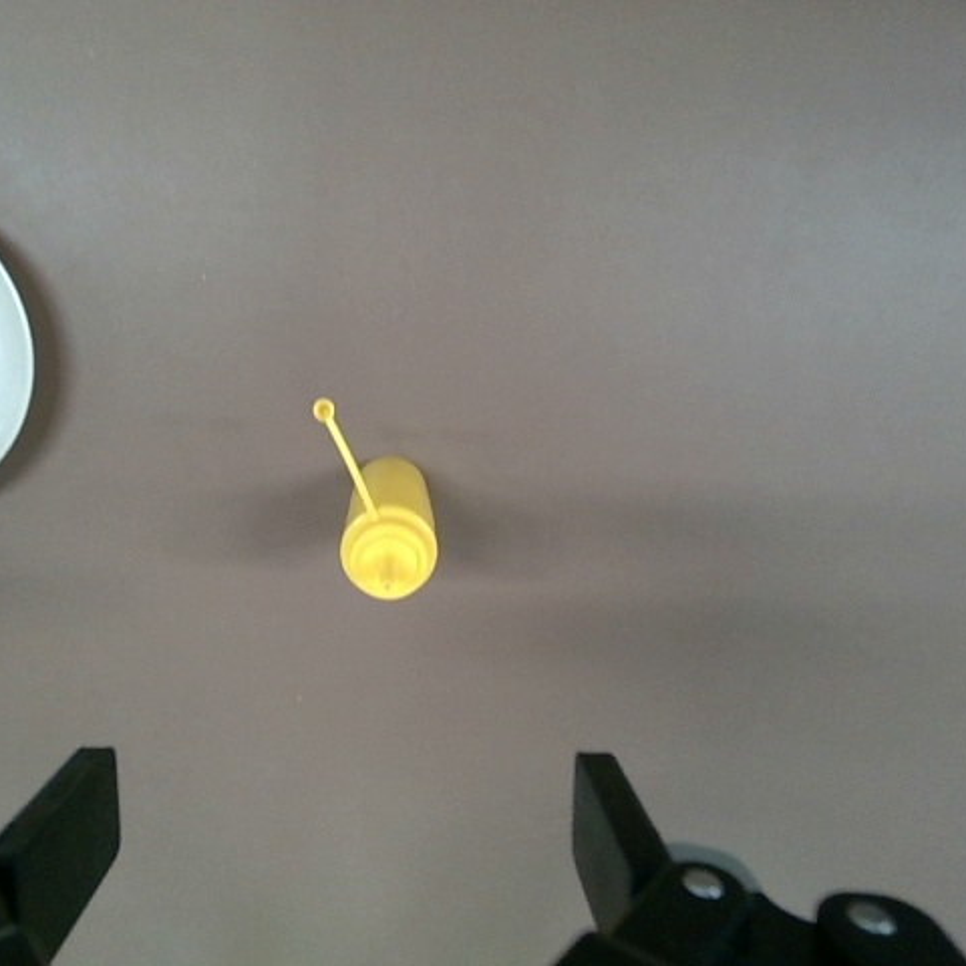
The TCP must translate sideways to align with the yellow squeeze bottle seen at x=389, y=534, by 0.2 inches right.
In the end effector's frame, the yellow squeeze bottle seen at x=389, y=534's up/down displacement from the approach line is 0.5 inches up.
